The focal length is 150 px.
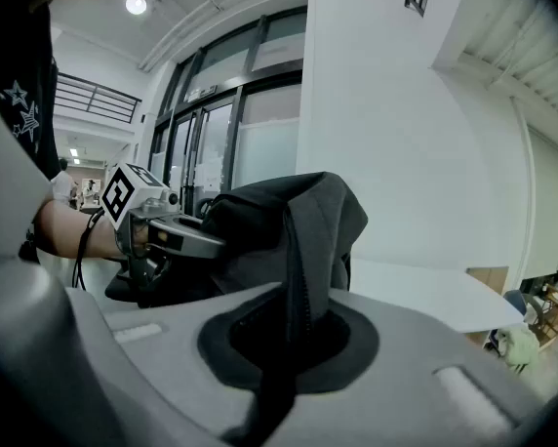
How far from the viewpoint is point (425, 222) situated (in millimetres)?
757

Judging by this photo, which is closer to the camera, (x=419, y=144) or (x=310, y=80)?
(x=419, y=144)

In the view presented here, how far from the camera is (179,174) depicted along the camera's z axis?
2.20m

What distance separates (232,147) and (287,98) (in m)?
0.90

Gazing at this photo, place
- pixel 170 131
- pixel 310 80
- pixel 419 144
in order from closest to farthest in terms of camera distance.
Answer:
pixel 419 144 < pixel 310 80 < pixel 170 131

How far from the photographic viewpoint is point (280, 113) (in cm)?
145.2

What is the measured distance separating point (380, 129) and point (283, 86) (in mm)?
1374

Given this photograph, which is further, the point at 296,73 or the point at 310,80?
the point at 296,73

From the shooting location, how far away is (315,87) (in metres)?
0.93

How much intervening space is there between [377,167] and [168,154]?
334.0 cm

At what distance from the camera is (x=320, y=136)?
0.98 meters

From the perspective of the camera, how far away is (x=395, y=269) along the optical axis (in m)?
0.78

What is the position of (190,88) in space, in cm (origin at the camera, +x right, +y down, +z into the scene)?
(-191.3, -276.6, 211.9)

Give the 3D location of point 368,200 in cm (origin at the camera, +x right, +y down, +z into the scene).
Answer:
(62.0, -15.3, 91.4)

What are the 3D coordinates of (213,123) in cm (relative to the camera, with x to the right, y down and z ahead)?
(-101.4, -147.9, 184.2)

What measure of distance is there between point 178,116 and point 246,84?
1716 millimetres

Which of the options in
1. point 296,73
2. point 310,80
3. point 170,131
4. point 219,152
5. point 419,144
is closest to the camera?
point 419,144

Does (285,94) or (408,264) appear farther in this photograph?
(285,94)

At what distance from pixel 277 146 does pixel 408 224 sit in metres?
1.44

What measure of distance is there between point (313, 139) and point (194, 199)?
6.375ft

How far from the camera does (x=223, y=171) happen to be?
1719 mm

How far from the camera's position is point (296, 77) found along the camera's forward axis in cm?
124.1

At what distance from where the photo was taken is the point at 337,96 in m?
0.88
